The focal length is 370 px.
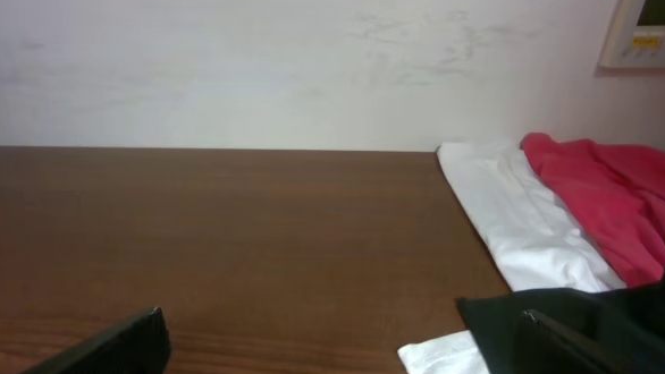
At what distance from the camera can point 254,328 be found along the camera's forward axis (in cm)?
30.8

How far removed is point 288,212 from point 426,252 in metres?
0.176

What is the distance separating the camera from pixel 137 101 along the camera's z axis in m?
0.628

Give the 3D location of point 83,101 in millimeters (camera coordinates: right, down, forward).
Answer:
(-427, -147, 636)

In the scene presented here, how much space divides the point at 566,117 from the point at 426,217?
33.1 cm

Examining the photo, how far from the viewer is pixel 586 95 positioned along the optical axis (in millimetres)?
565

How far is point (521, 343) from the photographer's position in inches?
3.50

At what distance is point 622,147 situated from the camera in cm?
55.0

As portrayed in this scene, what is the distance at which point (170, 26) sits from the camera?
22.40 inches

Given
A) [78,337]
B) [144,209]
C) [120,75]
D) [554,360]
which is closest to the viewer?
[554,360]

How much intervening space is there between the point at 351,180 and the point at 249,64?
0.249 meters

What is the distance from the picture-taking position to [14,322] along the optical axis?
0.322m

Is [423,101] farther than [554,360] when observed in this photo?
Yes

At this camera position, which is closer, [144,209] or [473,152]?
[144,209]

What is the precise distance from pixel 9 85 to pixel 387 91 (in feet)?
2.094

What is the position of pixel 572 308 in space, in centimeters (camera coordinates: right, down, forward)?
(20.1, 10.2, 30.0)

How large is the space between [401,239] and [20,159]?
666 mm

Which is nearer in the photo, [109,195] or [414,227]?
[414,227]

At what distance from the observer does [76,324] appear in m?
0.317

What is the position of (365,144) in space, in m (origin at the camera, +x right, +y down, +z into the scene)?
(0.058, -0.072, 0.630)

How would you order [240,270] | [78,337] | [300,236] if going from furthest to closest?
[300,236], [240,270], [78,337]

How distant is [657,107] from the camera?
56.4 cm

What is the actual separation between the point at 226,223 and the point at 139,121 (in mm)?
327
